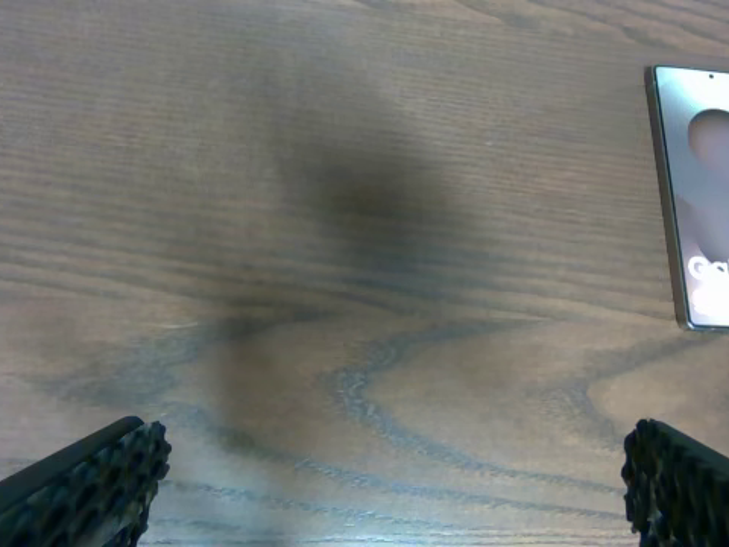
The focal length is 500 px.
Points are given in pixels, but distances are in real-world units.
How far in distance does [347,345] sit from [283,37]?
17.5 centimetres

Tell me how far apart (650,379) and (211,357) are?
0.708 feet

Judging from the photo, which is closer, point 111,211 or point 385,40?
point 111,211

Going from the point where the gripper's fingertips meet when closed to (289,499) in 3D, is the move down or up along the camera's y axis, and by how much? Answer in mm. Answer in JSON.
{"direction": "down", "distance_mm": 63}

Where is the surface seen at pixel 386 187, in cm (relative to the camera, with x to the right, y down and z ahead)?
(1.2, -4.5, 25.8)

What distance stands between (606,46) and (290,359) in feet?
0.883

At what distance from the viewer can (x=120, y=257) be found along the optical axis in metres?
0.235

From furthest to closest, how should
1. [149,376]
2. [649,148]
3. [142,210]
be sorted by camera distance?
1. [649,148]
2. [142,210]
3. [149,376]

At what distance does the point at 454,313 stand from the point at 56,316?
181mm

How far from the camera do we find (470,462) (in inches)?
8.81

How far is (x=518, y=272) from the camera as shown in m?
0.251

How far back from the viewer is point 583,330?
9.67 inches

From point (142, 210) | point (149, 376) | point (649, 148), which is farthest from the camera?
point (649, 148)

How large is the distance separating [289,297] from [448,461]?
0.106 metres

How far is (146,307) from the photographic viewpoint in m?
0.230

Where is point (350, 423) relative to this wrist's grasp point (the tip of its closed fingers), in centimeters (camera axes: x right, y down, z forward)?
(-1.1, 3.4, 12.9)

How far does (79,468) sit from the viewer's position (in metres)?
0.078

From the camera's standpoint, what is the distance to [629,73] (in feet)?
0.965

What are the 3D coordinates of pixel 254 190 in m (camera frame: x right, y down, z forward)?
(-0.054, -0.041, 0.250)

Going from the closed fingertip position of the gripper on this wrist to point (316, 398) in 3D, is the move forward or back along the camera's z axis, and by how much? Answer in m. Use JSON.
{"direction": "forward", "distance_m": 0.131}

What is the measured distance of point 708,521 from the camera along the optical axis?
72 millimetres

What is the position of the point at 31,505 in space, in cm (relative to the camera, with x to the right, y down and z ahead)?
(-4.5, 3.1, 6.9)

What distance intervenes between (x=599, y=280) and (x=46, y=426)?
0.268 metres

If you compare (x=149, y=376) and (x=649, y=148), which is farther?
(x=649, y=148)

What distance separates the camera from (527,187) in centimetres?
26.6

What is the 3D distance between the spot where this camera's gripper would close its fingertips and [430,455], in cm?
14.0

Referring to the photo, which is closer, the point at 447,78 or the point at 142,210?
the point at 142,210
